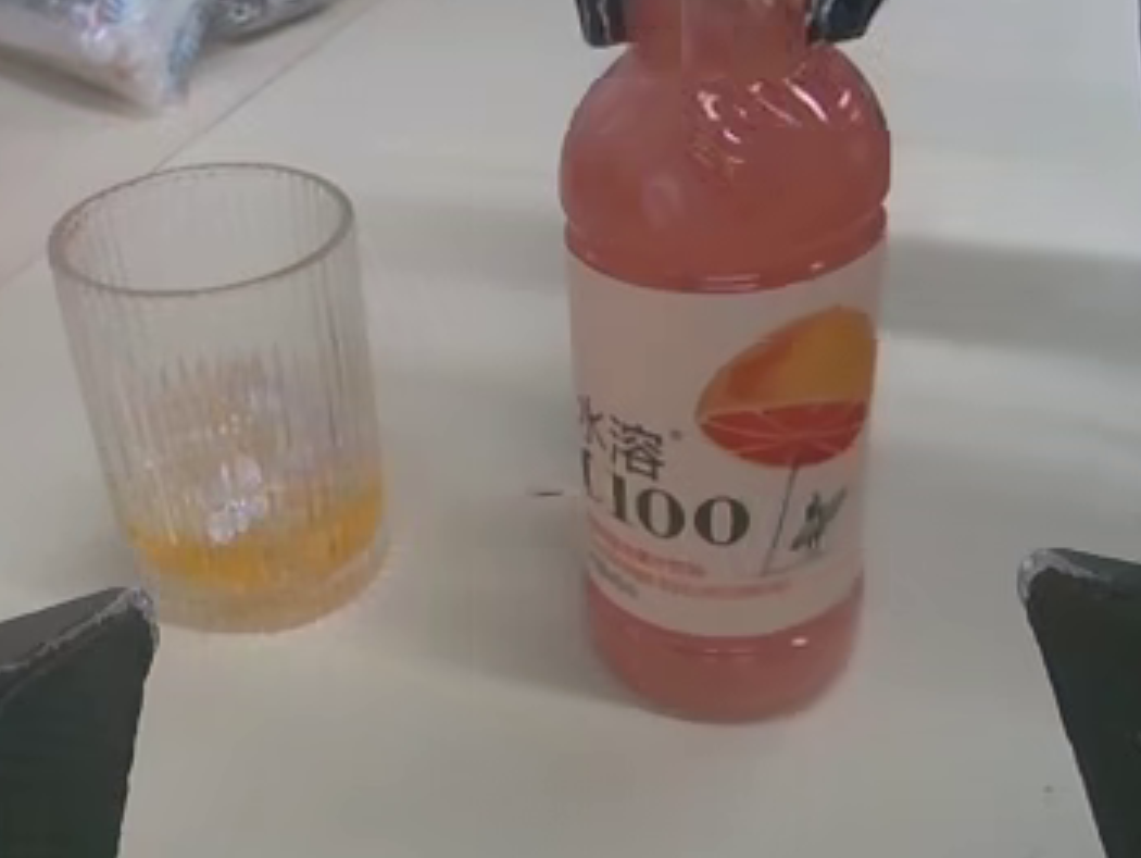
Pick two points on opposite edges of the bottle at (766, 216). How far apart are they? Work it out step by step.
Physical span ≈ 5.6 cm
Edges: (568, 216), (885, 216)
Span in the image = 885 - 568 = 317 px
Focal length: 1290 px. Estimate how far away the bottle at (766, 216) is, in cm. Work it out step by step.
Distance from the camera = focal length · physical span / span in the image = 1290 · 5.6 / 317 = 22.8 cm
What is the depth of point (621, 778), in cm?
27.0
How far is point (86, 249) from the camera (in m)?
0.293
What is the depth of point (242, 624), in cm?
31.1
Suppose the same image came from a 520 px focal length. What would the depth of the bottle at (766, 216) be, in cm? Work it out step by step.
Distance from the camera = focal length · physical span / span in the image = 520 · 5.6 / 317 = 9.2 cm
